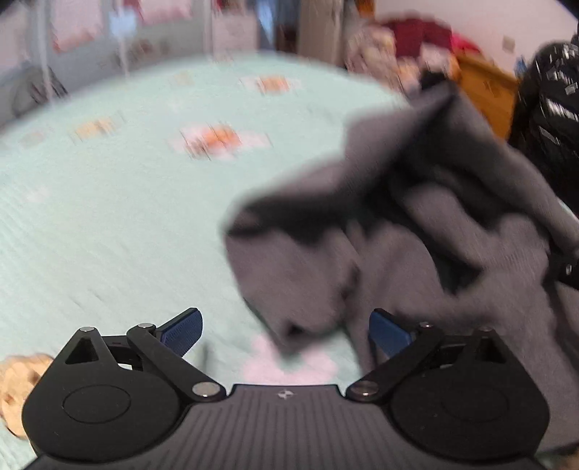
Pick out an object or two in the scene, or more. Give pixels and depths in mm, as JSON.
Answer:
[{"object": "sweater", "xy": [415, 246], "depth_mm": 176}]

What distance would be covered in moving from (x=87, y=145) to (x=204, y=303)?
354mm

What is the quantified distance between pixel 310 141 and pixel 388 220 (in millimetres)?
146

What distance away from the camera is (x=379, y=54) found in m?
1.035

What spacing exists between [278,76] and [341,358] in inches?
26.01

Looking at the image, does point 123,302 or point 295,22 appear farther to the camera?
point 295,22

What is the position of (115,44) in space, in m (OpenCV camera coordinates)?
(-1.272, -1.511, 1.282)

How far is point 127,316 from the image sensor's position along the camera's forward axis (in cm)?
12.9

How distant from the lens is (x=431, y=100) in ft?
0.511

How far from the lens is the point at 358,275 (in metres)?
0.162

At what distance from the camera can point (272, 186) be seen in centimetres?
22.1

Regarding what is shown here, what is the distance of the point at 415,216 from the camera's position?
0.196 metres

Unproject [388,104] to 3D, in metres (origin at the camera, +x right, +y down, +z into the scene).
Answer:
(0.203, -0.278, 0.452)

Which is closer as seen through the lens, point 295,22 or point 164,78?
point 164,78

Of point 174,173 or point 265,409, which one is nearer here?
point 265,409

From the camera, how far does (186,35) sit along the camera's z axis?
1514 millimetres

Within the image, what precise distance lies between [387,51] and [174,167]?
1301 mm

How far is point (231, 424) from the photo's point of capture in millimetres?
48
